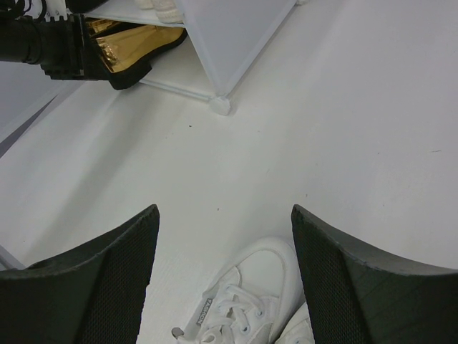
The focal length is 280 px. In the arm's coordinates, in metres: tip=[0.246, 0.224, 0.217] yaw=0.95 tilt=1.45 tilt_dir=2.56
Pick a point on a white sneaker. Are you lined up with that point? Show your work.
White sneaker: pixel (255, 294)
Where the gripper would land if lowered vertically: (273, 276)
Offset right in the image ≈ -0.020 m
Offset up in the image ≈ -0.015 m
Image right, in the arm's axes = (cos(yaw), sin(yaw)) = (cos(0.95), sin(0.95)) = (0.582, 0.813)
Image up, in the arm's axes = (-sin(yaw), cos(yaw)) = (-0.813, 0.582)
Move = offset right × image right + offset up × image up = -0.020 × (0.582, 0.813) + (-0.015) × (-0.813, 0.582) = (0.001, -0.025) m
Target = tip + move = (0.246, 0.224) + (0.001, -0.025) = (0.247, 0.199) m
Length of the move = √(0.001² + (-0.025)²) = 0.025 m
Lined up (within 0.02 m)? 0.025 ≥ 0.02, so no
